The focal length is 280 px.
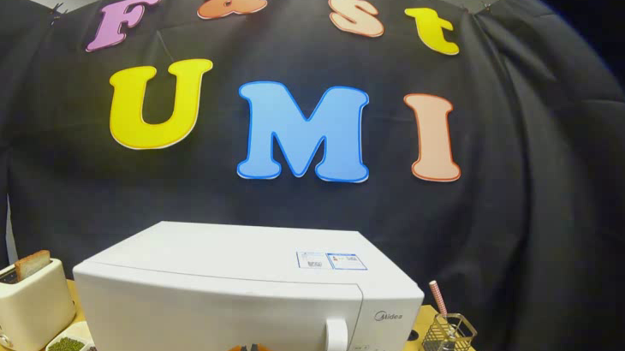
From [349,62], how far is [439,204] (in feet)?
1.72

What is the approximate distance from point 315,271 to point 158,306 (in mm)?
168

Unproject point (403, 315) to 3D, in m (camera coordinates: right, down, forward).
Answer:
(0.101, 0.153, 0.241)

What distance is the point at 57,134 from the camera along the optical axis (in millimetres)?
620

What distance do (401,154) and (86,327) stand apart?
900 mm

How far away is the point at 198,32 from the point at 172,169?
1.719ft

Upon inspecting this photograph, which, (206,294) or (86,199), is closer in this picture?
(206,294)

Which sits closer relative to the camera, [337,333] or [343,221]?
[337,333]

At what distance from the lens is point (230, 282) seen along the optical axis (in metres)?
0.23

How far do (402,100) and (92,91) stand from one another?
0.94 m

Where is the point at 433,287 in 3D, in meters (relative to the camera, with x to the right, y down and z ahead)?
(0.231, 0.211, 0.438)

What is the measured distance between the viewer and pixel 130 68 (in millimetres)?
696

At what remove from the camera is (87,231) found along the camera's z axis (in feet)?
2.02

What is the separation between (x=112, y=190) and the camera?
64.5 cm

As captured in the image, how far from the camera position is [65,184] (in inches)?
24.17

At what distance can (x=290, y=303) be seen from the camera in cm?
22.6

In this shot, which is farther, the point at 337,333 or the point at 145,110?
the point at 145,110

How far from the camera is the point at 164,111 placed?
697 mm

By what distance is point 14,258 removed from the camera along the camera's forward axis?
1.773 ft

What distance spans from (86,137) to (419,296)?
36.08 inches

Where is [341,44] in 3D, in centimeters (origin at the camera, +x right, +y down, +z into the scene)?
(11.0, -46.9, 78.0)
